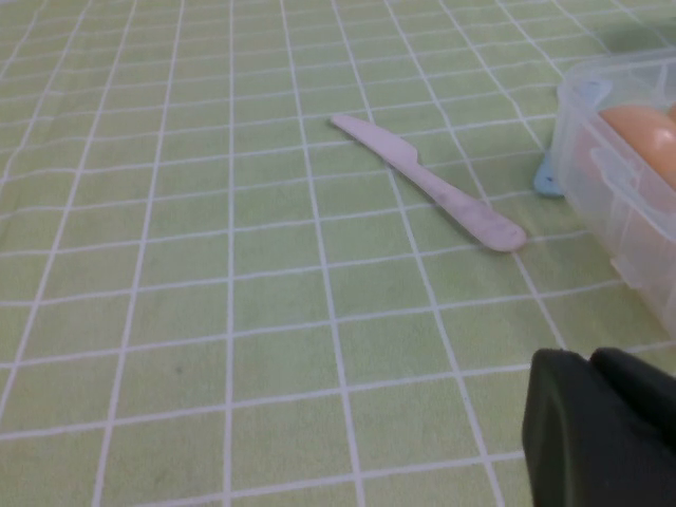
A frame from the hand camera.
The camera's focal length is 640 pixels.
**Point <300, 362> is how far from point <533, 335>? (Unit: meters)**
0.102 m.

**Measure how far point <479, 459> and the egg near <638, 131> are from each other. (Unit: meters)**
0.186 m.

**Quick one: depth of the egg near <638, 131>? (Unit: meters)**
0.318 m.

